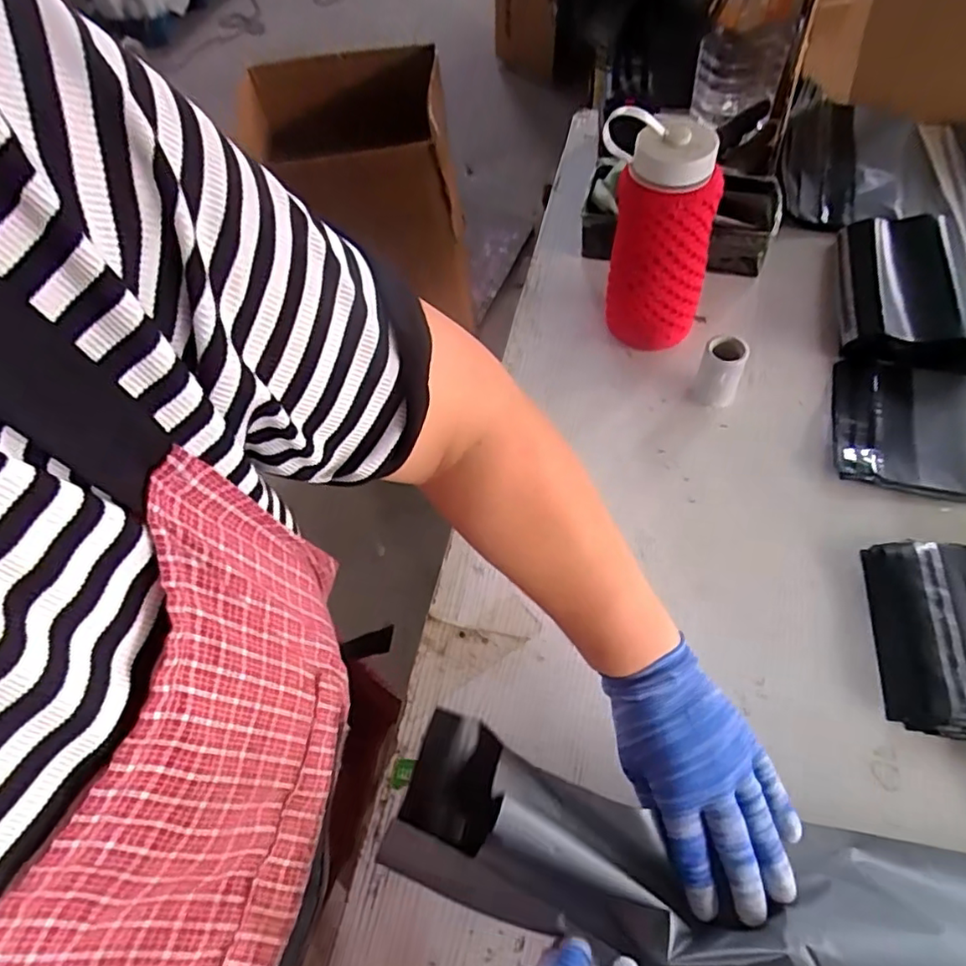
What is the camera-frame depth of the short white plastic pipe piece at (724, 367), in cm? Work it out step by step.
Opposite edges: (732, 336), (709, 407)
Actual span across the line of sight ≈ 7.5 cm
Span in the image = √((732 - 709)² + (407 - 336)²) = 75 px
Focal length ≈ 600 px
Depth = focal length · actual span / span in the image = 600 · 7.5 / 75 = 60.0 cm
